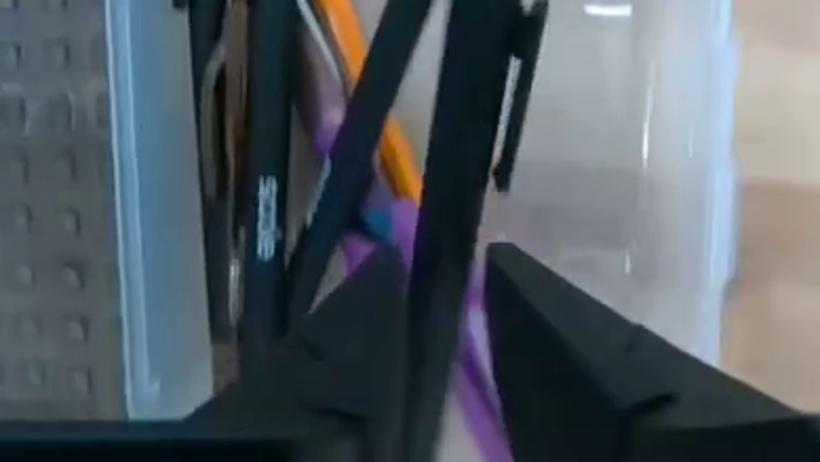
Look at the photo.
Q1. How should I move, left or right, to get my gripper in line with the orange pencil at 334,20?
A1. left

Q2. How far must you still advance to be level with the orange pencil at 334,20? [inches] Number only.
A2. 3.3

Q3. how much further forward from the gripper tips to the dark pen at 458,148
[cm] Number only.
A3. 2.3

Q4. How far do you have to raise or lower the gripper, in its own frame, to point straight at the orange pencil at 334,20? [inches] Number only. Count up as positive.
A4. 1.1

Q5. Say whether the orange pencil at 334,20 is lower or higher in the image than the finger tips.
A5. higher

